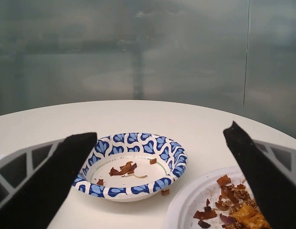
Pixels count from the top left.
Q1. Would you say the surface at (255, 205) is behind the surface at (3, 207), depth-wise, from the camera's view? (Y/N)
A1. Y

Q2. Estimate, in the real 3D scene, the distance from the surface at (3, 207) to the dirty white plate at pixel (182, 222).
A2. 22.0 centimeters

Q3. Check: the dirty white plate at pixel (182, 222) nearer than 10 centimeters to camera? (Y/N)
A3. N

